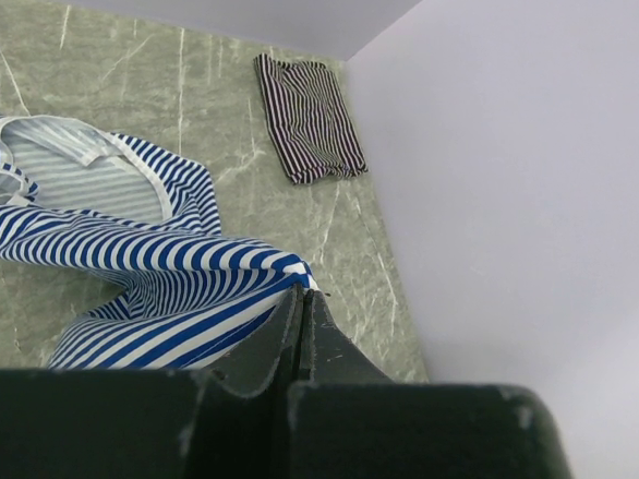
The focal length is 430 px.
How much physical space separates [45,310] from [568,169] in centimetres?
68.4

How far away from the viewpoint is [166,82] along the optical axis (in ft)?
1.954

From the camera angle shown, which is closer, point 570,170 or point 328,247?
point 570,170

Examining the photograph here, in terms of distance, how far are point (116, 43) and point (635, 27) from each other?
663mm

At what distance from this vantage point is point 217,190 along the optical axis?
1.986ft

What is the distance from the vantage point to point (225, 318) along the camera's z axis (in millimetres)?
195

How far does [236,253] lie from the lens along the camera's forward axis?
18.4 centimetres

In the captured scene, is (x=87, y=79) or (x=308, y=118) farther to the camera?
(x=308, y=118)

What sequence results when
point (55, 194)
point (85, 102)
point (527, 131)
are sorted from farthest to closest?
point (527, 131) → point (85, 102) → point (55, 194)

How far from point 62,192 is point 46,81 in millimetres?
140

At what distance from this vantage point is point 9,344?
16.26 inches

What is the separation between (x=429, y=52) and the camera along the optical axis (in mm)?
740

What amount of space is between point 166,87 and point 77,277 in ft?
0.940

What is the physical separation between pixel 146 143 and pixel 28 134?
0.126 meters

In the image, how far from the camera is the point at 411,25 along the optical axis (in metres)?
0.758

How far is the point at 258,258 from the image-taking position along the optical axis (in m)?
0.177

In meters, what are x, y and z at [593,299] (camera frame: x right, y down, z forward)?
(0.394, 0.086, 0.601)

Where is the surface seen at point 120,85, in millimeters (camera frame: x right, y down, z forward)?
(-256, -198, 551)

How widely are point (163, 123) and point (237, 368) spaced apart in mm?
562

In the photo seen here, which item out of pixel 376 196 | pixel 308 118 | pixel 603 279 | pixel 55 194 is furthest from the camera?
pixel 376 196

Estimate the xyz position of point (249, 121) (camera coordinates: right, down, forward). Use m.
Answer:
(-0.110, -0.184, 0.672)

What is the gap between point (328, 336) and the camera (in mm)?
99

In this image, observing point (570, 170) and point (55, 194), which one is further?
point (570, 170)
